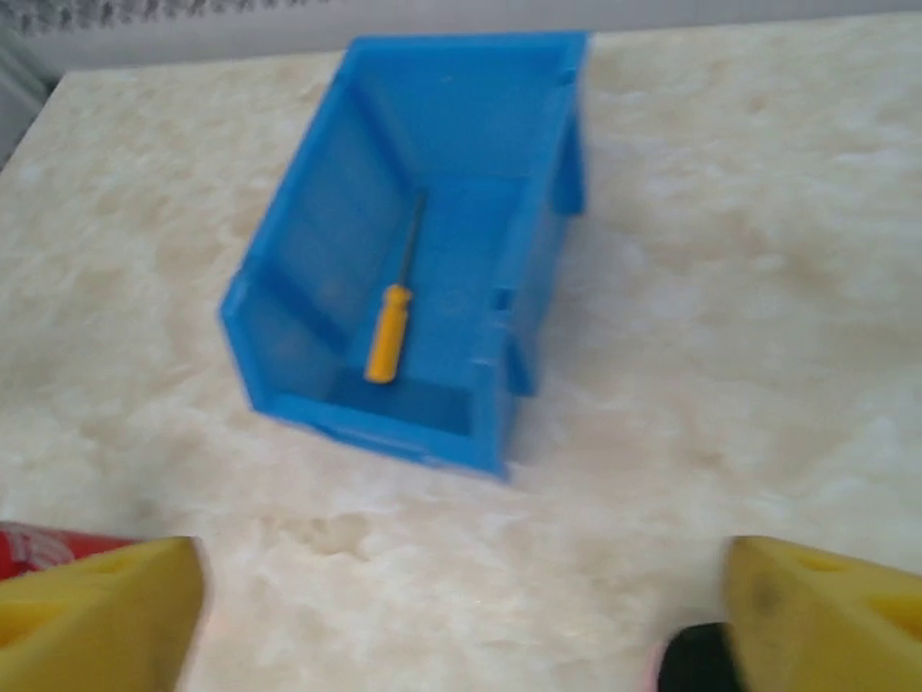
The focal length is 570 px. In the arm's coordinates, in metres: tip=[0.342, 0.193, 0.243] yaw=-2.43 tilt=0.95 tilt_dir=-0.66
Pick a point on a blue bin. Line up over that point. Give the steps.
Blue bin: pixel (463, 118)
Spot straight below the gripper: (580, 618)
Error right in the image ≈ -0.042 m
Error up in the image ≈ 0.299 m
Image right, in the arm's axes = (cos(yaw), sin(yaw)) = (cos(-2.43), sin(-2.43)) = (-0.757, -0.653)
Image up, in the arm's axes = (-sin(yaw), cos(yaw)) = (0.653, -0.757)
Move = error right × image right + error up × image up = -0.042 × (-0.757, -0.653) + 0.299 × (0.653, -0.757) = (0.227, -0.199) m
New position = tip + move = (0.342, 0.193) + (0.227, -0.199) = (0.569, -0.006) m
Length of the move = √(0.227² + (-0.199)²) = 0.302 m
Lined up before moving (within 0.02 m)? 0.302 ≥ 0.02, so no
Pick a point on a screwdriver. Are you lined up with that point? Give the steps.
Screwdriver: pixel (392, 317)
Spot straight below the gripper: (580, 618)
Error right in the image ≈ -0.103 m
Error up in the image ≈ 0.182 m
Image right, in the arm's axes = (cos(yaw), sin(yaw)) = (cos(-2.43), sin(-2.43)) = (-0.757, -0.653)
Image up, in the arm's axes = (-sin(yaw), cos(yaw)) = (0.653, -0.757)
Move = error right × image right + error up × image up = -0.103 × (-0.757, -0.653) + 0.182 × (0.653, -0.757) = (0.197, -0.071) m
New position = tip + move = (0.342, 0.193) + (0.197, -0.071) = (0.539, 0.122) m
Length of the move = √(0.197² + (-0.071)²) = 0.209 m
Lined up (within 0.02 m)? 0.209 ≥ 0.02, so no
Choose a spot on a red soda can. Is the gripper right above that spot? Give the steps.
Red soda can: pixel (30, 548)
Spot straight below the gripper: (580, 618)
Error right in the image ≈ -0.263 m
Error up in the image ≈ 0.030 m
Image right, in the arm's axes = (cos(yaw), sin(yaw)) = (cos(-2.43), sin(-2.43)) = (-0.757, -0.653)
Image up, in the arm's axes = (-sin(yaw), cos(yaw)) = (0.653, -0.757)
Move = error right × image right + error up × image up = -0.263 × (-0.757, -0.653) + 0.030 × (0.653, -0.757) = (0.219, 0.149) m
New position = tip + move = (0.342, 0.193) + (0.219, 0.149) = (0.561, 0.342) m
Length of the move = √(0.219² + 0.149²) = 0.265 m
Lined up (within 0.02 m)? 0.265 ≥ 0.02, so no
